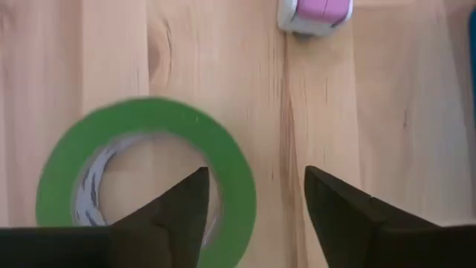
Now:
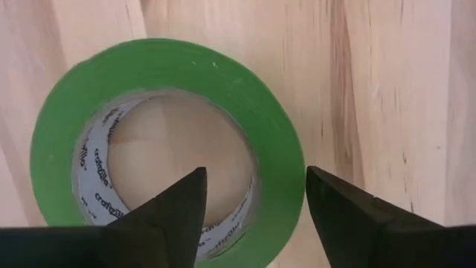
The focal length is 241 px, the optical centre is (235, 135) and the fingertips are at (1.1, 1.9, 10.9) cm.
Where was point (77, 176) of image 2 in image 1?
[77, 194]
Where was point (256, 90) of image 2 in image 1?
[225, 138]
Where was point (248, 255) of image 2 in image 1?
out of view
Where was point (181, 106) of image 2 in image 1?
[167, 146]
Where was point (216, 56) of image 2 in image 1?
[199, 112]
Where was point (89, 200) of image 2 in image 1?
[81, 216]
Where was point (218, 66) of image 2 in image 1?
[199, 119]
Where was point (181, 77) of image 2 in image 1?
[172, 125]
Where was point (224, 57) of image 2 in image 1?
[204, 113]
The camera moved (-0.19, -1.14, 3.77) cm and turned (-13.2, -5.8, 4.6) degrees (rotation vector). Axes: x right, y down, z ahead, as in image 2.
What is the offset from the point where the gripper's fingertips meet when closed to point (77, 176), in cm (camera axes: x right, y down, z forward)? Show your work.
Same point in image 1: (77, 194)
Lens distortion: small
With the camera's turn undone = (77, 194) rotated by (13.2, 5.8, -4.6) degrees = (117, 146)
Parallax in x = 117 - 77 = 40 px
Pixels from centre = 117 - 235 = -118 px
Depth = (focal length × move right - pixels from centre × move ahead) / parallax = (241 × (-0.19) - (-118) × 3.77) / 40 = (-45.79 - (-444.86)) / 40 = 399.07 / 40 = 10.0 cm
Right of the camera = (x - centre x) × depth / focal length = (77 - 235) × 10.0 / 241 = -6.6 cm
Down from the camera = (y - centre y) × depth / focal length = (176 - 135) × 10.0 / 241 = 1.7 cm
From the fingertips = (right, down, depth) - fingertips = (-6.6, 1.7, 10.0) - (1.1, 1.9, 10.9) = (-7.7, -0.2, -0.9) cm
Between the fingers? no
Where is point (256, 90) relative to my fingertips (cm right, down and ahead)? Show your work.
Same point in image 1: (225, 138)
Lens distortion: small
With the camera's turn undone = (225, 138) rotated by (13.2, 5.8, -4.6) degrees = (248, 81)
Parallax in y = 81 - 90 = -9 px, too small to triangulate
Estimated depth ≈ 9.2 cm
Right of the camera = (x - centre x) × depth / focal length = (256 - 235) × 9.2 / 241 = 0.8 cm
Down from the camera = (y - centre y) × depth / focal length = (90 - 135) × 9.2 / 241 = -1.7 cm
From the fingertips = (right, down, depth) - fingertips = (0.8, -1.7, 9.2) - (1.1, 1.9, 10.9) = (-0.3, -3.6, -1.7) cm
Between the fingers? no
